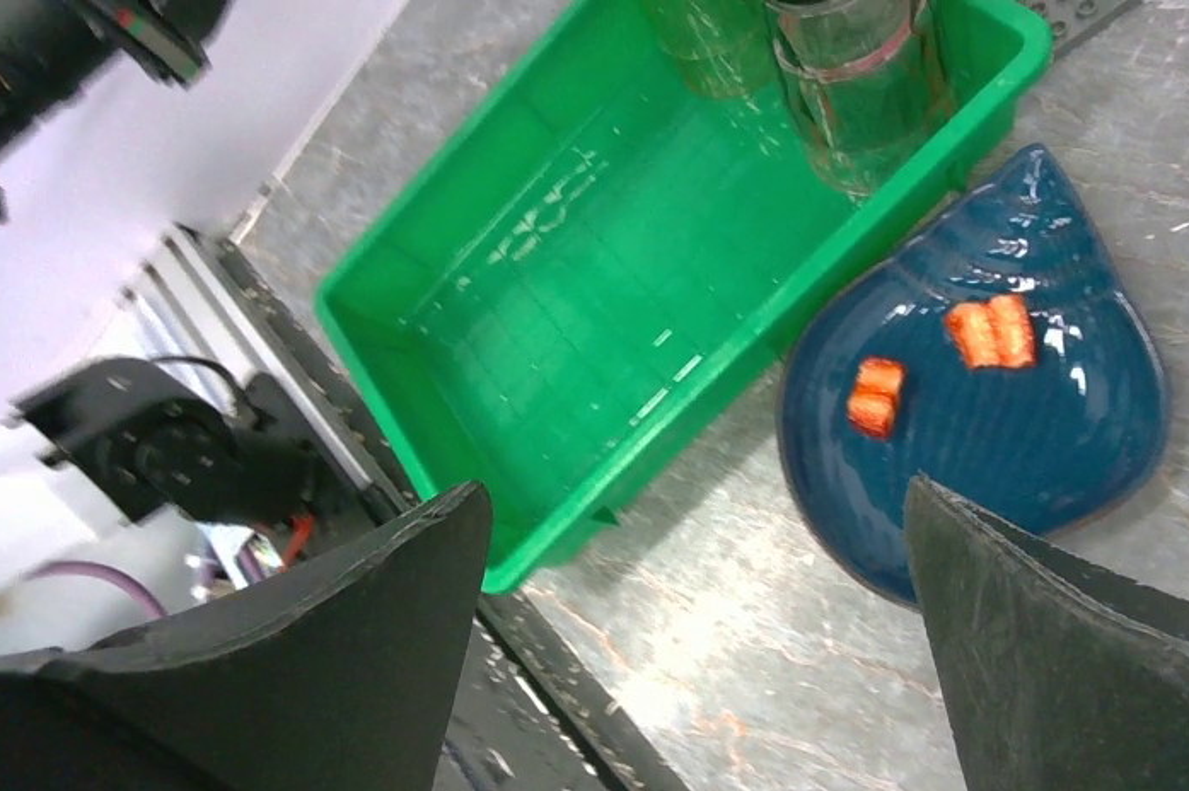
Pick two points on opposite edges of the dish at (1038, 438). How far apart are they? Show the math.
Physical size: about 16.5 cm
Edges: (787, 478), (1125, 296)
Size in the image = sqrt((1125 - 787)^2 + (478 - 296)^2) = 384 px
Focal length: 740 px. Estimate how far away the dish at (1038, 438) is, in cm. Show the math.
Depth = focal length * physical size / size in the image = 740 * 16.5 / 384 = 31.8 cm
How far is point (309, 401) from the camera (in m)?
0.53
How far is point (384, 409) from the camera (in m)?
0.41
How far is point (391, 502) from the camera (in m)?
0.48
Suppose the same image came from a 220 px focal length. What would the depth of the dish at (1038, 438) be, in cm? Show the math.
Depth = focal length * physical size / size in the image = 220 * 16.5 / 384 = 9.5 cm
